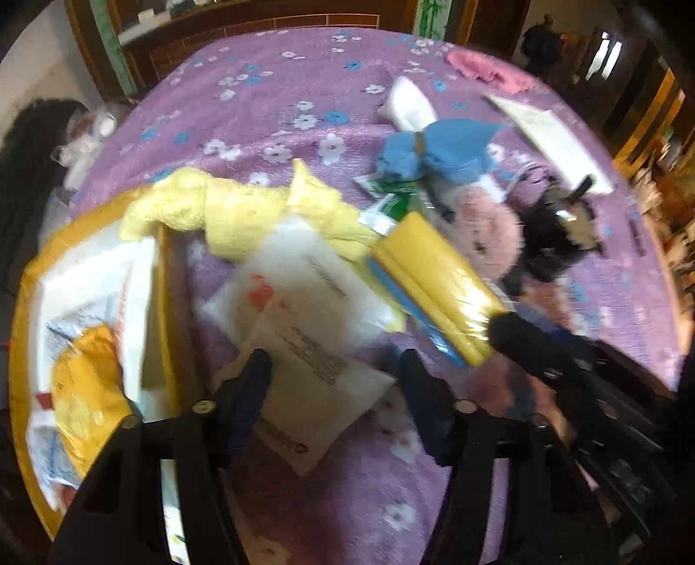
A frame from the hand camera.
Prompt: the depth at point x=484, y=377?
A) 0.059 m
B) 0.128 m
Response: B

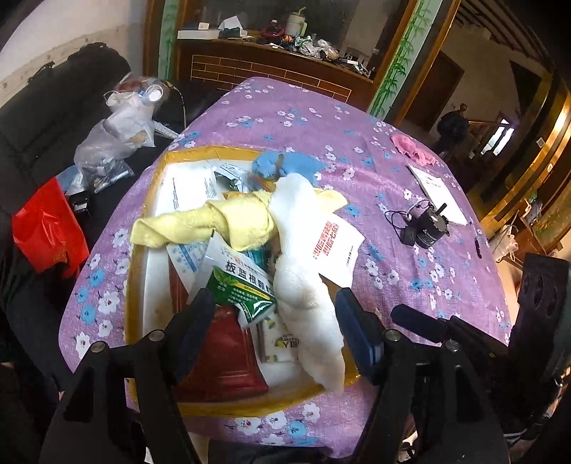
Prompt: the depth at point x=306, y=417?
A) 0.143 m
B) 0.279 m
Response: A

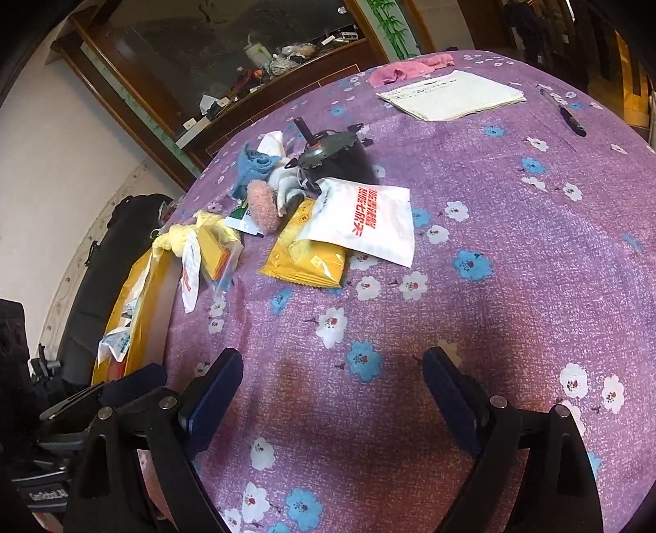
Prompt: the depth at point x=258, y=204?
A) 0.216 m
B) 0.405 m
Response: A

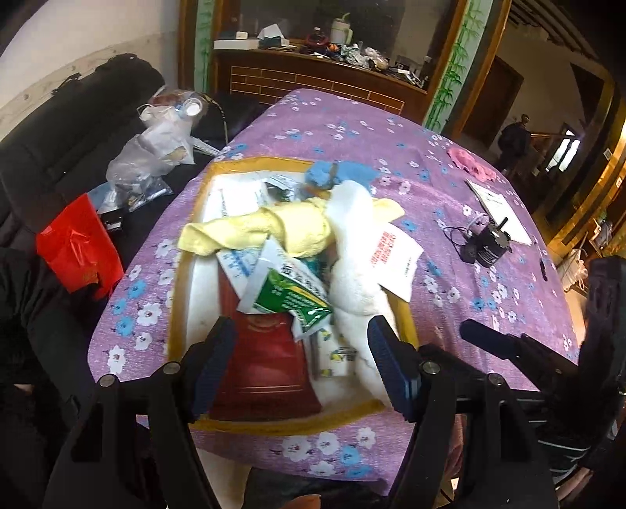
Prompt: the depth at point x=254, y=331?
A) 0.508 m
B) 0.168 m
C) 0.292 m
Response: B

